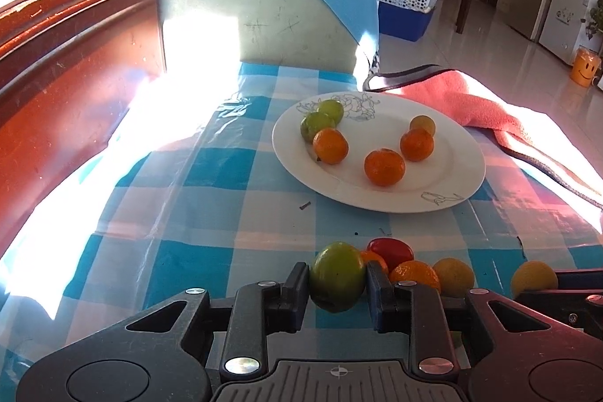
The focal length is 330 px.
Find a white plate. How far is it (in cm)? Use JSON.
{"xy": [454, 189], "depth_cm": 26.7}
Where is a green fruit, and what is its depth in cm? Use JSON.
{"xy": [338, 275], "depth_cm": 13.6}
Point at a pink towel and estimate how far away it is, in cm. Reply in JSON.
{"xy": [494, 114], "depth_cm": 34.6}
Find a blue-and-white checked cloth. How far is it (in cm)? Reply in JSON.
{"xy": [198, 194], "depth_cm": 25.1}
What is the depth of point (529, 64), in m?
1.914
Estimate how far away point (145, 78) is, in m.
0.377
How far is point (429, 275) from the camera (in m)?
0.185
